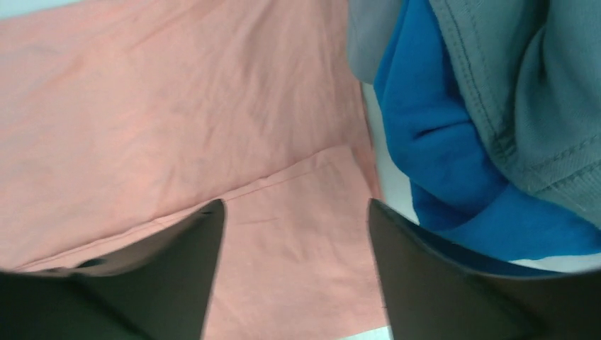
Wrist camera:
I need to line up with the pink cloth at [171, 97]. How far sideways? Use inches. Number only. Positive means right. -4.1
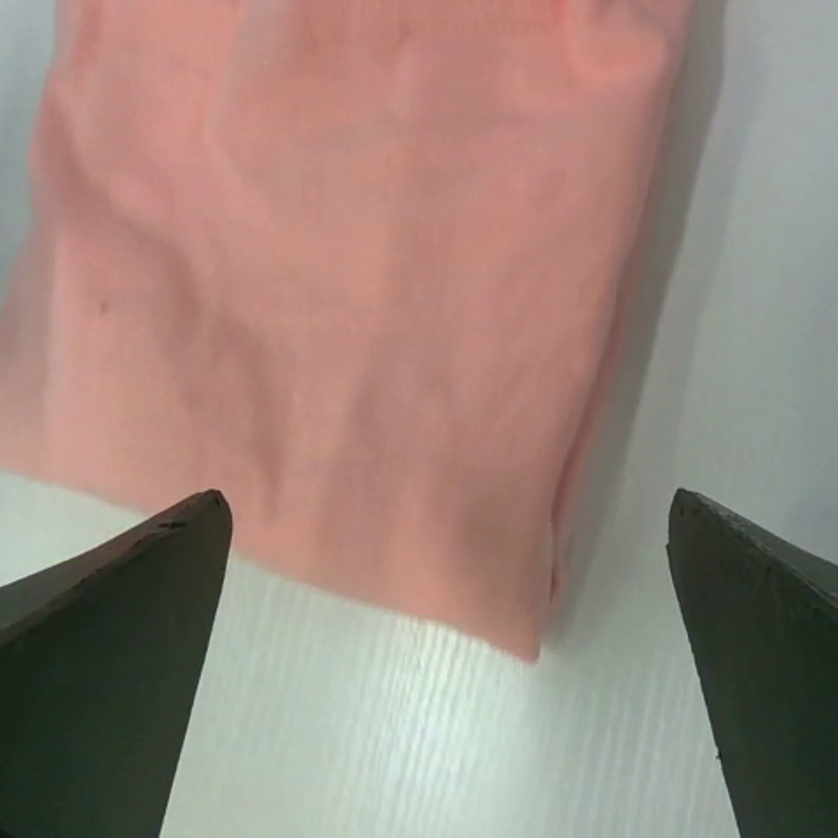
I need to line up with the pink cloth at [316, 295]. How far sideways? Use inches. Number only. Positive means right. -1.7
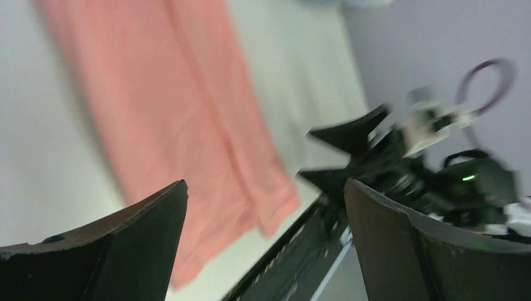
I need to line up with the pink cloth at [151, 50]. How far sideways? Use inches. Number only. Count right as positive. -5.2
